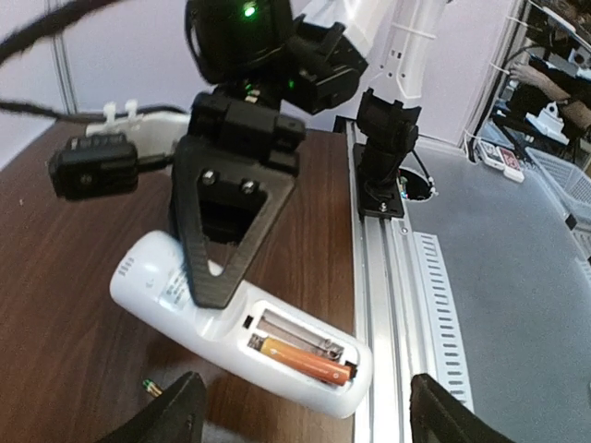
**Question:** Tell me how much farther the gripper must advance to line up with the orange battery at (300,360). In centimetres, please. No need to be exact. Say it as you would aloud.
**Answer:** three centimetres

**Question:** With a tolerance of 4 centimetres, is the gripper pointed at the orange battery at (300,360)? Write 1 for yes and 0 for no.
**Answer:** 1

